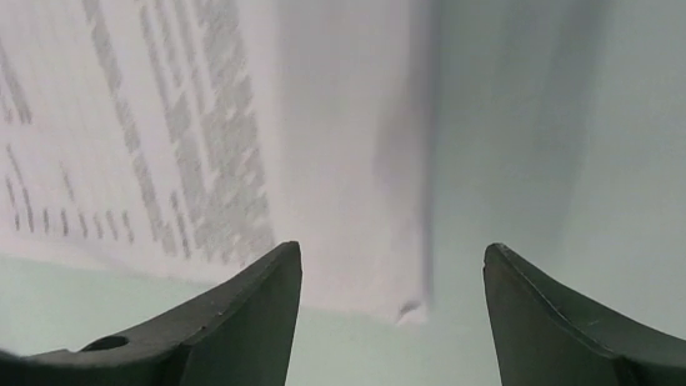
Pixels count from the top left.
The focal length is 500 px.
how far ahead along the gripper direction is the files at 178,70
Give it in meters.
Estimated 0.098 m.
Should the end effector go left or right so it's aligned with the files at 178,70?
It's left for the files at 178,70.
